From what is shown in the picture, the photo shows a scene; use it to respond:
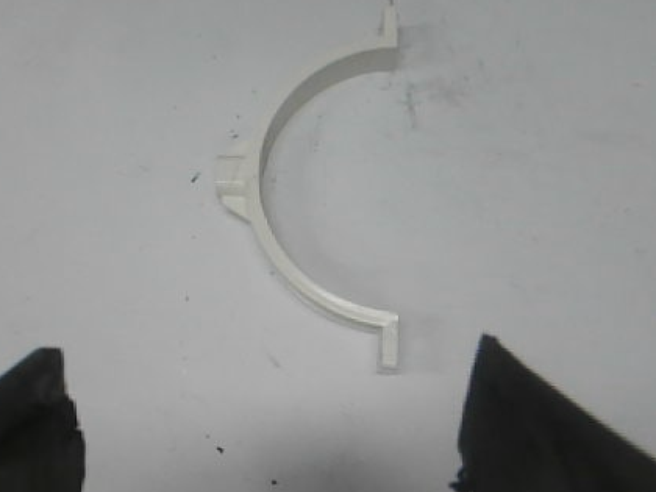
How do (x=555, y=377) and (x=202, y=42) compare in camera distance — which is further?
(x=202, y=42)

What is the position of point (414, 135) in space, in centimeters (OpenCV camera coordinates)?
(3.6, -4.7, 32.6)

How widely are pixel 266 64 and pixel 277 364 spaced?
0.428ft

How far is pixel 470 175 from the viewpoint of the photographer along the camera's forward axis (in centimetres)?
32.1

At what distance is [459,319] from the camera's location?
30.6cm

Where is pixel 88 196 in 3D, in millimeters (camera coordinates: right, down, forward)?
(-101, -21, 316)

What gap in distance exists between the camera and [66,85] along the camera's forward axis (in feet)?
1.078

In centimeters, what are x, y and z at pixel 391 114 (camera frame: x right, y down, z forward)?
(2.7, -5.6, 32.8)

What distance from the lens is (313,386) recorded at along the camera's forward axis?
298 millimetres

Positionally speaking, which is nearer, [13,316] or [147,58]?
[13,316]

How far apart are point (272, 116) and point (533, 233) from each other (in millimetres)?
117

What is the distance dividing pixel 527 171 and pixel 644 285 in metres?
0.063

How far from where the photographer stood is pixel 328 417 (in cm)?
29.5

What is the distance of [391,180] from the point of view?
320mm

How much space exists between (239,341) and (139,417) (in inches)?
1.89

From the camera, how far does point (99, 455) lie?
28.9 cm

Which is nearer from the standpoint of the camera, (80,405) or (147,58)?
(80,405)

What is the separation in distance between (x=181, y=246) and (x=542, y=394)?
0.736ft

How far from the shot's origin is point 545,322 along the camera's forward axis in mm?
306

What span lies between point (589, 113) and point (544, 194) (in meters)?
0.042

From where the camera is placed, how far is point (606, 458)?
0.089m
